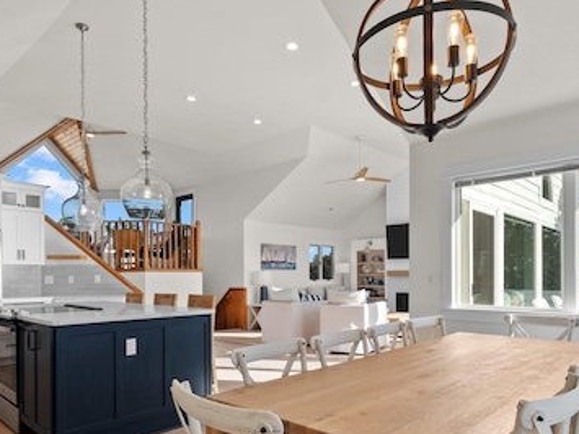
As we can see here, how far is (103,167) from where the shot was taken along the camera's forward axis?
11.2 meters

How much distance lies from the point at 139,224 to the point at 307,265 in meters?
4.43

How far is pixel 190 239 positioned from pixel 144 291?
159 cm

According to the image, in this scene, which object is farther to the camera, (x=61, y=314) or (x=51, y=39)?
(x=51, y=39)

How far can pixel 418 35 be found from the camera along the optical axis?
3586 mm

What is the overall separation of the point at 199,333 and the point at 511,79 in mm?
3218

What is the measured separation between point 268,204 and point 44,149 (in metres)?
5.97

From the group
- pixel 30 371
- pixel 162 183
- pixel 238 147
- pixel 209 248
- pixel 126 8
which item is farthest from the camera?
pixel 209 248

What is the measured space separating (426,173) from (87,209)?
10.8 feet

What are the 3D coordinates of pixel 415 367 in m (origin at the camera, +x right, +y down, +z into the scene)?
(0.59, 0.72, 2.02)

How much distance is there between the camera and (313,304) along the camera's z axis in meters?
7.53

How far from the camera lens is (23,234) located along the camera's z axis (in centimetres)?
630

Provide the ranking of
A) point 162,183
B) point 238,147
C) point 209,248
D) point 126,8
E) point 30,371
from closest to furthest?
point 30,371, point 162,183, point 126,8, point 238,147, point 209,248

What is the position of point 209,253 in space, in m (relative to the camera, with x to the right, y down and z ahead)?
(-1.89, 0.92, 10.47)

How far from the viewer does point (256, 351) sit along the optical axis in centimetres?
188

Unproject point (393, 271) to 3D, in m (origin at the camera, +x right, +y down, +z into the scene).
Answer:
(2.65, 1.44, 11.20)

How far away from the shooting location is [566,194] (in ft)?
11.9

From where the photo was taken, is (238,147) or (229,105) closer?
(229,105)

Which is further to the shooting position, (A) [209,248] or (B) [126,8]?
(A) [209,248]

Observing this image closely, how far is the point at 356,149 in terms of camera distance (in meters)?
9.05

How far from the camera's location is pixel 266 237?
10.2 m

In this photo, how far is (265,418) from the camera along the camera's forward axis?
99 centimetres

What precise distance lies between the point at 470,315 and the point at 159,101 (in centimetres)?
507
